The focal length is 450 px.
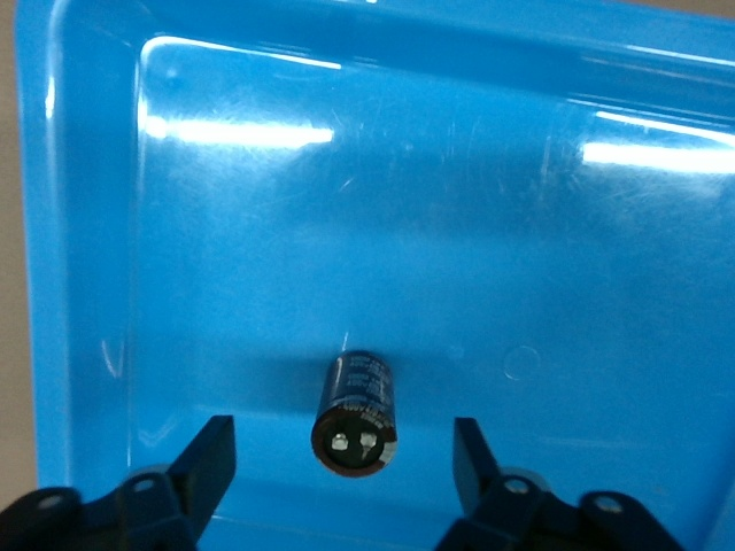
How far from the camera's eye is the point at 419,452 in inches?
8.15

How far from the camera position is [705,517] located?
213 millimetres

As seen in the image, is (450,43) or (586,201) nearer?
(450,43)

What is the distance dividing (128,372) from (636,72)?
230mm

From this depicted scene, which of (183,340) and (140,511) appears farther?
(183,340)

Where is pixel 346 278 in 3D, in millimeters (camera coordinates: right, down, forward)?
(-10, -1, 186)

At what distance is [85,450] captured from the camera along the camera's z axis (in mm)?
186

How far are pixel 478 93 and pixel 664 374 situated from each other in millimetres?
146

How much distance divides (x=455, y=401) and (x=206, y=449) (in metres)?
0.111

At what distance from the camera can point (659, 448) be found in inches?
8.03

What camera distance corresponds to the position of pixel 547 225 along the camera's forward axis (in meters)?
0.178

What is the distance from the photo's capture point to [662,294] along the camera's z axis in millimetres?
185

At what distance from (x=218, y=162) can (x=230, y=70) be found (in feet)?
0.112

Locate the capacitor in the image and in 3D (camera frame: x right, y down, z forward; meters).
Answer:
(357, 411), at (-0.005, 0.045, 0.154)

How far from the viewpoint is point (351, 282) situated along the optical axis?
18.6cm

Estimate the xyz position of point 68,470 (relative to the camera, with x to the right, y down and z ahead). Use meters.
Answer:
(-0.125, 0.078, 0.181)

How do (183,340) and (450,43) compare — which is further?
(183,340)

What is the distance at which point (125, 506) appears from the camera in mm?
101
